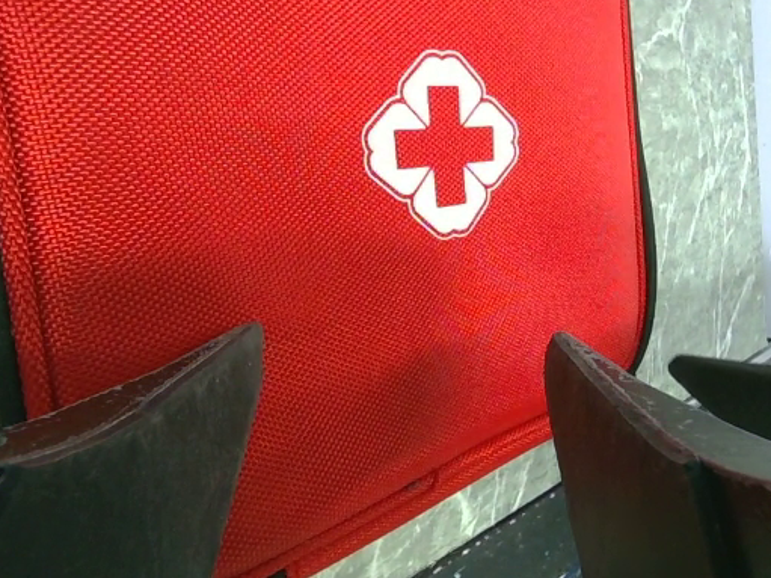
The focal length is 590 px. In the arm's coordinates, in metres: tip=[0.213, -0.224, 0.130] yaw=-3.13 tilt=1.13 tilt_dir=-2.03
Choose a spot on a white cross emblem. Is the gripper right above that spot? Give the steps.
White cross emblem: at (441, 141)
Where the gripper would land: (345, 336)
Offset right in the image ≈ 0.033 m
Offset up in the image ≈ 0.062 m
Image right, in the arm's axes = (cos(yaw), sin(yaw)) = (cos(-3.13), sin(-3.13)) = (-1.000, -0.012)
Image up, in the arm's axes = (-sin(yaw), cos(yaw)) = (0.012, -1.000)
Move = offset right × image right + offset up × image up = 0.033 × (-1.000, -0.012) + 0.062 × (0.012, -1.000) = (-0.032, -0.062) m
Target = tip + move = (0.213, -0.224) + (-0.032, -0.062) = (0.181, -0.286) m
Length of the move = √((-0.032)² + (-0.062)²) = 0.070 m
Lined up (within 0.02 m)? 0.070 ≥ 0.02, so no
